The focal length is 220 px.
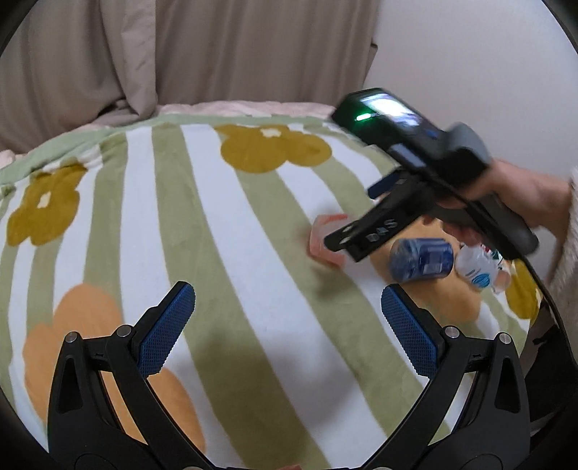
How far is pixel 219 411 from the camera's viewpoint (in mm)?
138

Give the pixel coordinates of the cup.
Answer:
(324,241)

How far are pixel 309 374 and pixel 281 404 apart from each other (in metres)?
0.040

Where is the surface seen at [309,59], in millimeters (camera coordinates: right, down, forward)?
(96, -757, 800)

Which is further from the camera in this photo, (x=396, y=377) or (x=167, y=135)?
(x=167, y=135)

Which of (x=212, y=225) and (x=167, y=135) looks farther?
(x=167, y=135)

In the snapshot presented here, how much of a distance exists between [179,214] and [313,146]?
30.3 centimetres

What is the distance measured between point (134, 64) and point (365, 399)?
72.5cm

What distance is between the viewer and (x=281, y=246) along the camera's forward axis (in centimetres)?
27.1

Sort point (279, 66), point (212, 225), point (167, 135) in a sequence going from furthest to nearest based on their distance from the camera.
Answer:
point (279, 66) > point (167, 135) > point (212, 225)

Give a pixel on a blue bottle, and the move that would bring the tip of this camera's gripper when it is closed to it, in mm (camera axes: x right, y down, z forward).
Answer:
(423,259), offset (177, 7, 122)

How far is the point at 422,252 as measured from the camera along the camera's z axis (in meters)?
0.254

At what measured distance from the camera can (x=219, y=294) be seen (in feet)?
0.705

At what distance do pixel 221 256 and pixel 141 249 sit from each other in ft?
0.353

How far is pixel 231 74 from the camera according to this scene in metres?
0.707

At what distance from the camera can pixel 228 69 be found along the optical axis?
686 mm

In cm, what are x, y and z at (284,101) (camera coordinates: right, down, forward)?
(-1.8, -56.5, 88.7)

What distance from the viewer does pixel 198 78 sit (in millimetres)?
658

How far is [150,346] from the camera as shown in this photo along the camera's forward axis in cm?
6.4
